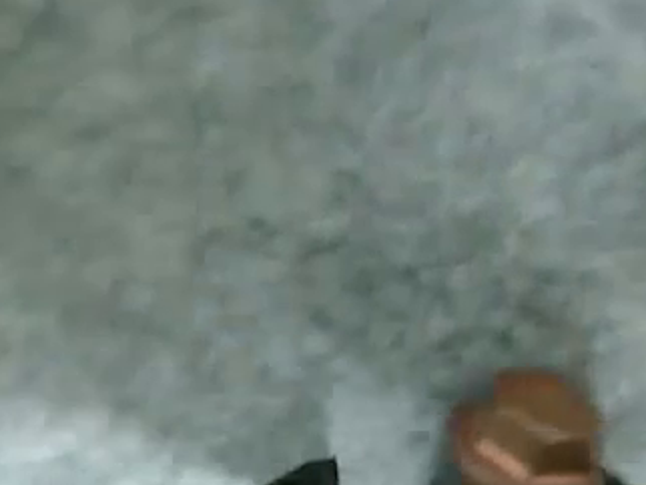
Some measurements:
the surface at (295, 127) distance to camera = 0.109 m
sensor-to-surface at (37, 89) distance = 0.111 m
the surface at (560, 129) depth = 0.106 m
